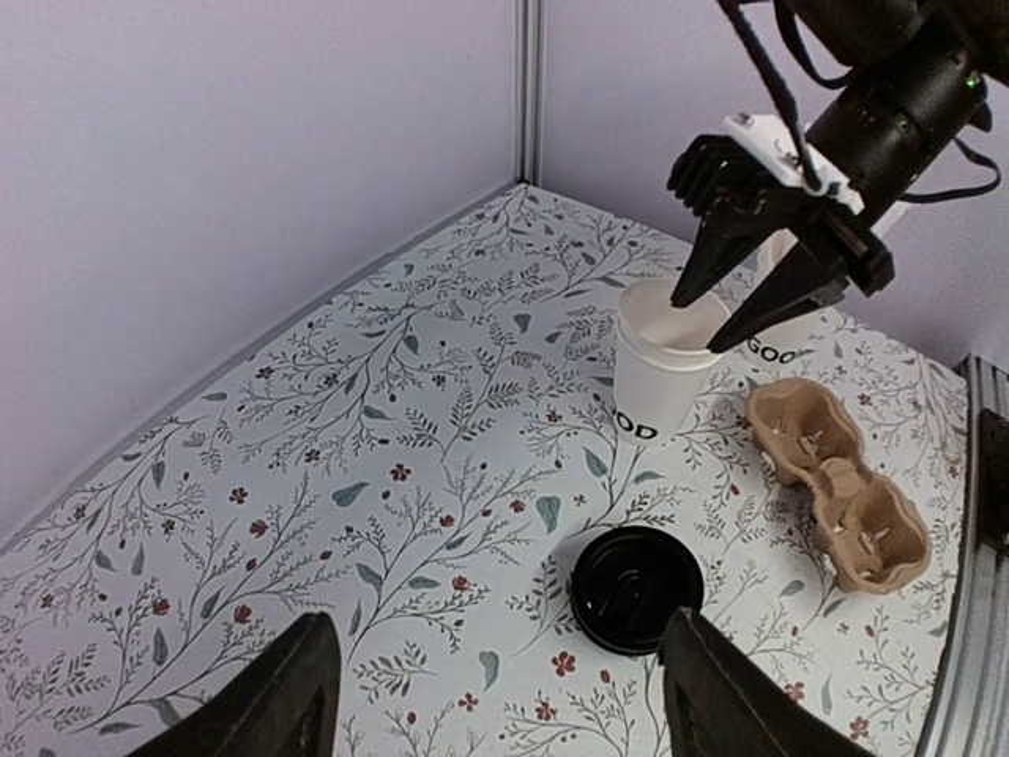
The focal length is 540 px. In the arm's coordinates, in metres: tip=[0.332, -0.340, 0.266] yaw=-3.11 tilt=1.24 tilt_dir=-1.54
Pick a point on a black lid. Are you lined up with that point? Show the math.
Black lid: at (636, 574)
Where the gripper would land if lowered vertically: (496, 752)
Error right in the picture ≈ 0.097 m
Error up in the picture ≈ 0.119 m
Picture right, in the arm's axes = (cos(yaw), sin(yaw)) = (cos(-3.11), sin(-3.11)) = (-1.000, -0.032)
Picture up, in the arm's axes = (-sin(yaw), cos(yaw)) = (0.032, -1.000)
Move = error right × picture right + error up × picture up = 0.097 × (-1.000, -0.032) + 0.119 × (0.032, -1.000) = (-0.093, -0.122) m
New position = tip + move = (0.332, -0.340) + (-0.093, -0.122) = (0.239, -0.462) m
Length of the move = √((-0.093)² + (-0.122)²) = 0.153 m
Lined up (within 0.02 m)? 0.153 ≥ 0.02, so no
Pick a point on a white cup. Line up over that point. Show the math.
White cup: at (664, 358)
Where the gripper would land if lowered vertically: (496, 752)
Error right in the picture ≈ 0.113 m
Error up in the picture ≈ 0.233 m
Picture right, in the arm's axes = (cos(yaw), sin(yaw)) = (cos(-3.11), sin(-3.11)) = (-1.000, -0.032)
Picture up, in the arm's axes = (-sin(yaw), cos(yaw)) = (0.032, -1.000)
Move = error right × picture right + error up × picture up = 0.113 × (-1.000, -0.032) + 0.233 × (0.032, -1.000) = (-0.106, -0.237) m
New position = tip + move = (0.332, -0.340) + (-0.106, -0.237) = (0.226, -0.577) m
Length of the move = √((-0.106)² + (-0.237)²) = 0.260 m
Lined up before the move (within 0.02 m)? 0.260 ≥ 0.02, so no
